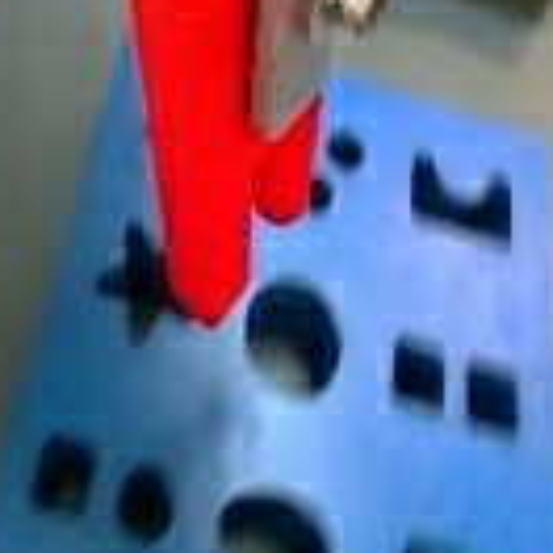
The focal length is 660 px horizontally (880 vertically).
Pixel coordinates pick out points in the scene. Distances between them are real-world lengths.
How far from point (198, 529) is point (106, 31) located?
24.5 cm

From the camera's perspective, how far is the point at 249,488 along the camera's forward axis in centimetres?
26.8

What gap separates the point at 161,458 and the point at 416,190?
0.176 m

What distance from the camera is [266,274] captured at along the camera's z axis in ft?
0.992

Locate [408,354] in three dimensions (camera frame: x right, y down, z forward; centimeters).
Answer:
(5.9, 2.6, 31.1)

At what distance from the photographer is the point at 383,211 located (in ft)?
1.068

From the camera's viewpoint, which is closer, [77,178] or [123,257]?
[123,257]

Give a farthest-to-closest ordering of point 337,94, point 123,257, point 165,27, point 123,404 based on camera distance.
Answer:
1. point 337,94
2. point 123,257
3. point 123,404
4. point 165,27

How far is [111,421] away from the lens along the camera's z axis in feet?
0.874

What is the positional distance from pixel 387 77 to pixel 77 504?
268 mm

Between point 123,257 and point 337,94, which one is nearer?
point 123,257

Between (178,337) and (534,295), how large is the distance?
6.59 inches

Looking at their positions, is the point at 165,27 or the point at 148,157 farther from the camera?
the point at 148,157

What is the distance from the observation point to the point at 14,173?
0.350m

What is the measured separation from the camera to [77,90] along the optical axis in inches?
14.83

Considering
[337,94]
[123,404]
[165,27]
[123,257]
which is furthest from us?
[337,94]

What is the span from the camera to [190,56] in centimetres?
11.7

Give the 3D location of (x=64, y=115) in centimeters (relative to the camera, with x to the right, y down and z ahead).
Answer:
(-12.4, -7.1, 36.9)

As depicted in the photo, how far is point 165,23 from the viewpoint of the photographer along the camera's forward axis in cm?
11.5

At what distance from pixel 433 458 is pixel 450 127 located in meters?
0.134

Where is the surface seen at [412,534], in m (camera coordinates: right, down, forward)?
(0.052, 0.075, 0.275)

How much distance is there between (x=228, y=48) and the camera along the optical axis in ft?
0.401

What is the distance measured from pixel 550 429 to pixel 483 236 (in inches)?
3.43
